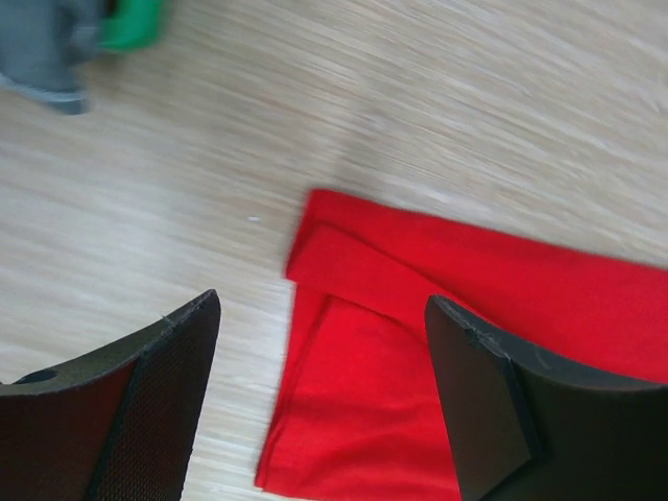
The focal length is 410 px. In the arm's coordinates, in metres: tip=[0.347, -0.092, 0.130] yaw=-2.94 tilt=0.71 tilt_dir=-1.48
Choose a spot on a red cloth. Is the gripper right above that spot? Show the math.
Red cloth: at (358, 428)
Where the gripper would land: (310, 250)
Offset right in the image ≈ 0.034 m
Offset up in the image ≈ -0.128 m
Image right, in the arm's axes = (cos(yaw), sin(yaw)) = (cos(-2.94), sin(-2.94)) = (-0.980, -0.200)
Image up, in the arm's axes = (-sin(yaw), cos(yaw)) = (0.200, -0.980)
Move = offset right × image right + offset up × image up = 0.034 × (-0.980, -0.200) + (-0.128) × (0.200, -0.980) = (-0.059, 0.119) m
New position = tip + move = (0.347, -0.092) + (-0.059, 0.119) = (0.288, 0.027) m
Length of the move = √((-0.059)² + 0.119²) = 0.133 m
Lined up (within 0.02 m)? 0.133 ≥ 0.02, so no
